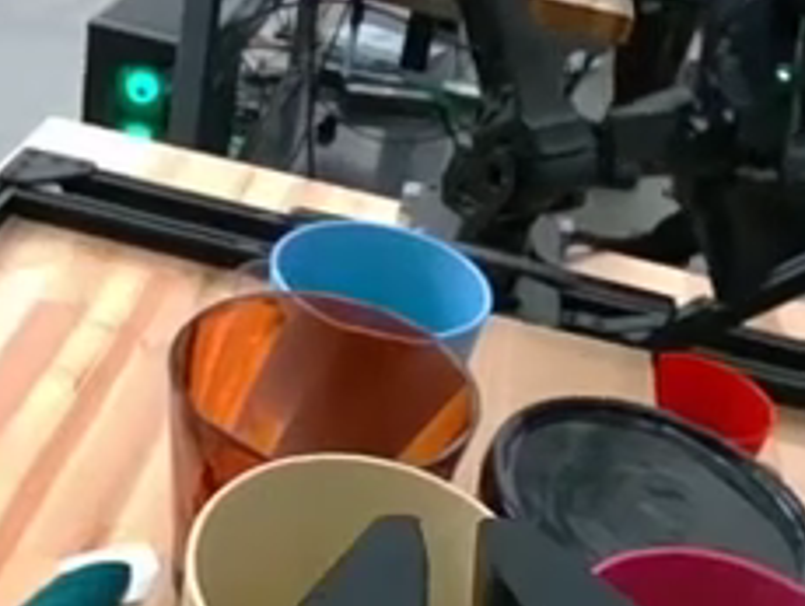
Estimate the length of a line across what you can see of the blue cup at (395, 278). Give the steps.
True size ≈ 7.7 cm
Edge pixels: (285, 237), (488, 313)
Apparent size = √((488 − 285)² + (313 − 237)²) = 217 px
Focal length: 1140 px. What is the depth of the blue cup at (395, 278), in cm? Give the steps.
Distance from the camera = focal length × true size ÷ apparent size = 1140 × 7.7 ÷ 217 = 40.5 cm
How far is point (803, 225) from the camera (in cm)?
77.3
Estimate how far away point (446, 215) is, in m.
0.91
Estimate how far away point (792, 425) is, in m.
0.84
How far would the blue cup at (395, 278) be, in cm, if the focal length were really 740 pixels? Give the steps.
Distance from the camera = focal length × true size ÷ apparent size = 740 × 7.7 ÷ 217 = 26.3 cm
